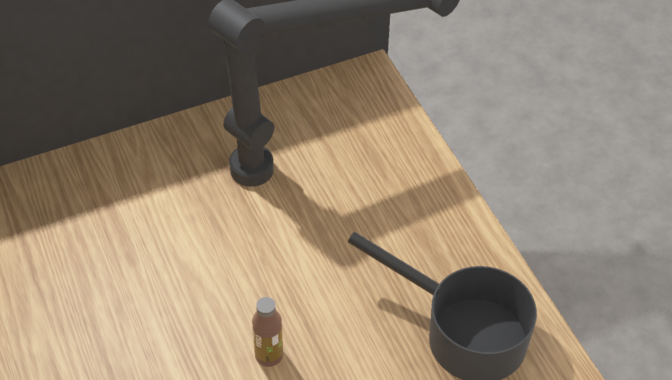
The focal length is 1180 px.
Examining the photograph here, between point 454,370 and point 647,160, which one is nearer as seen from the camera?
point 454,370

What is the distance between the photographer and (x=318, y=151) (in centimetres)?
224.6

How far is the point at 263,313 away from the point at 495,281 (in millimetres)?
409

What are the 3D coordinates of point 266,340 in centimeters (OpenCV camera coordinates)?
(-11.1, 24.1, 188.5)

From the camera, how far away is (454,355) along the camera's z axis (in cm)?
189.2

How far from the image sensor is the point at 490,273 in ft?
6.467

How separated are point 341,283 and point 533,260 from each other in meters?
1.043

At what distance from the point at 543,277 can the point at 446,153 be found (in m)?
0.811

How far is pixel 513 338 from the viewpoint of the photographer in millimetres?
1982

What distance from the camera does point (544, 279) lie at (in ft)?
9.640

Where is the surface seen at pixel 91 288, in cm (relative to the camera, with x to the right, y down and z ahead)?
(-42.3, 17.1, 204.2)

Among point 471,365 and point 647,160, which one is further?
point 647,160

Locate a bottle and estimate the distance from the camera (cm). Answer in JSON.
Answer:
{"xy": [267, 333], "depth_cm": 186.9}

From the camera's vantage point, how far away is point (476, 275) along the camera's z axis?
1977mm

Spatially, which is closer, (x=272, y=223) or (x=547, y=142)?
(x=272, y=223)

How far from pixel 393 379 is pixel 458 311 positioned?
17.4cm

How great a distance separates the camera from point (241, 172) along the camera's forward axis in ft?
7.107

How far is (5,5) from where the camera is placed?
1.953 m
